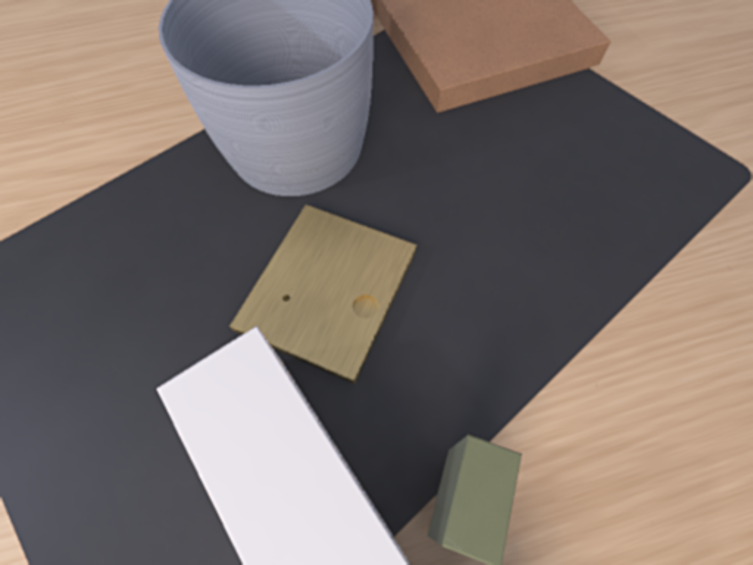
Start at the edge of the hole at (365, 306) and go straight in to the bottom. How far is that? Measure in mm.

6

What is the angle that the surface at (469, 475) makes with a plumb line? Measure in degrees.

89

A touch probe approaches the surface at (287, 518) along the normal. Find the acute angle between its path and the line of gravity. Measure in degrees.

0

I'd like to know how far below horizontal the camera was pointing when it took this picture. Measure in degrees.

63

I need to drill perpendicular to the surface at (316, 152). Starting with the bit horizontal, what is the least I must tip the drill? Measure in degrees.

6

